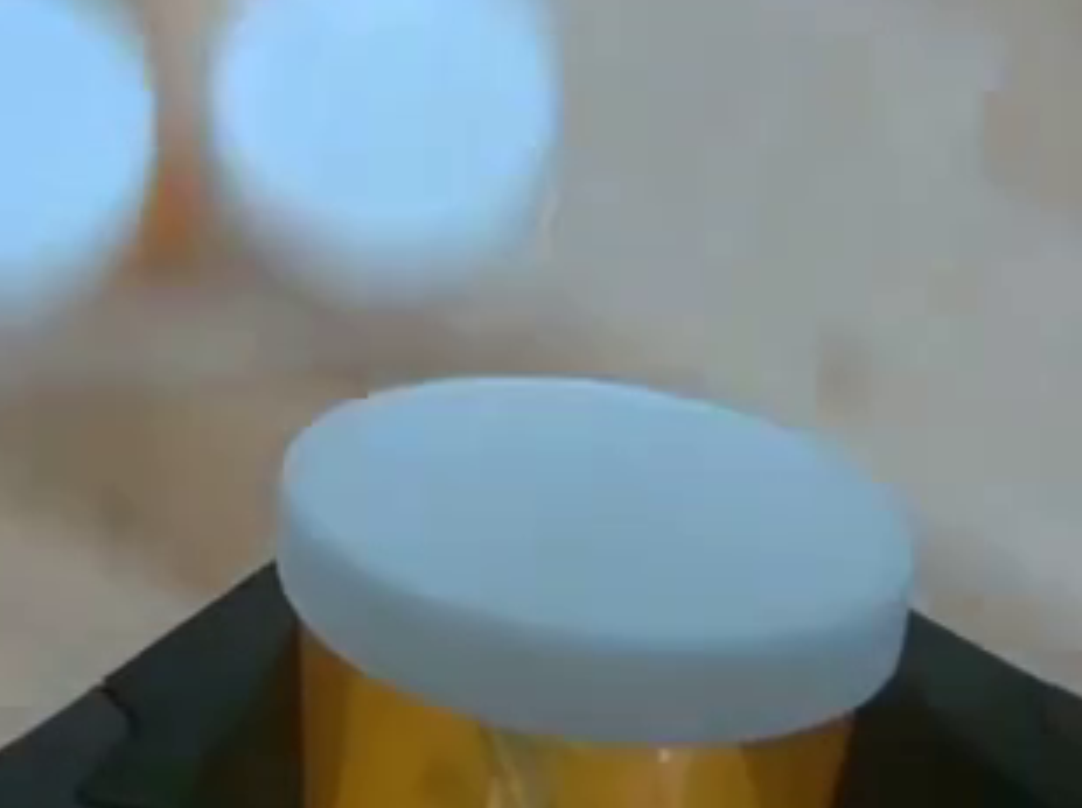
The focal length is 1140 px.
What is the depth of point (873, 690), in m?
0.076
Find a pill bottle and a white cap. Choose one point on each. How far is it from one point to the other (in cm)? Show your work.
Pill bottle: at (600, 564), depth: about 7.6 cm
White cap: at (390, 47), depth: about 14.4 cm
Offset in the image plane: about 5.7 cm
Depth offset = 14.4 - 7.6 = 6.8 cm
Total distance = sqrt(offset in the image plane^2 + depth offset^2) = sqrt(5.7^2 + 6.8^2) = 8.9 cm
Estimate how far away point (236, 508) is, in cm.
21.4
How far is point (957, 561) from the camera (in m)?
0.226
